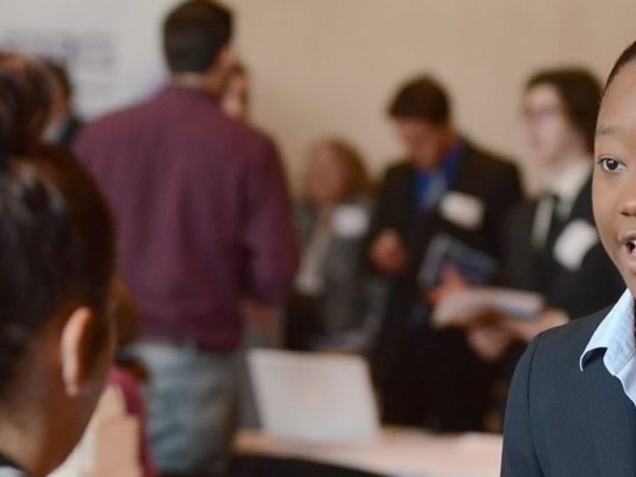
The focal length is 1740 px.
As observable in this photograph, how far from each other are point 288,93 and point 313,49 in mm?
257

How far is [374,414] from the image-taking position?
408 cm

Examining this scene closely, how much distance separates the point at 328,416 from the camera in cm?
411

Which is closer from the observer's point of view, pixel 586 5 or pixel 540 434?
pixel 540 434

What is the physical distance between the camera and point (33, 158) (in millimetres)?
1285

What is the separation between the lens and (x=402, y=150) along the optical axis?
850 centimetres

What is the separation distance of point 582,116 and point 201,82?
3.13 feet

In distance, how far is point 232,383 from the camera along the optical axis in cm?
436

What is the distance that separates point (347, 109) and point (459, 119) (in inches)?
24.4

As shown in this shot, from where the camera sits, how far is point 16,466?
1.26 metres

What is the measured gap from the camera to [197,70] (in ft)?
14.3

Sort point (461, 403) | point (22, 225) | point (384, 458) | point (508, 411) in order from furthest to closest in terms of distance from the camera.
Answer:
point (461, 403), point (384, 458), point (508, 411), point (22, 225)

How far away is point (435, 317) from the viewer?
5.22m

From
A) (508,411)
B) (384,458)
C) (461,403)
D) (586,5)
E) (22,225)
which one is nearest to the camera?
(22,225)

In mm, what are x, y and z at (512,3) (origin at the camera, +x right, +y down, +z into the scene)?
(907, -1096, 8100)

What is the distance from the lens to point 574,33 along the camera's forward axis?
308 inches

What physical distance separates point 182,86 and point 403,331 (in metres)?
1.99

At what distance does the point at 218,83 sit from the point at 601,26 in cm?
363

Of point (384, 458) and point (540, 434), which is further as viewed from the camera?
point (384, 458)

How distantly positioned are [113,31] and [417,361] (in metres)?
1.94

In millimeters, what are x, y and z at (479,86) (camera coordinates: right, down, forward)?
(767, -720, 8264)

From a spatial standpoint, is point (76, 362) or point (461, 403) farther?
point (461, 403)

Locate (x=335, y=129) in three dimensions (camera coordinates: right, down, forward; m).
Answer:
(0.09, -0.54, 8.64)
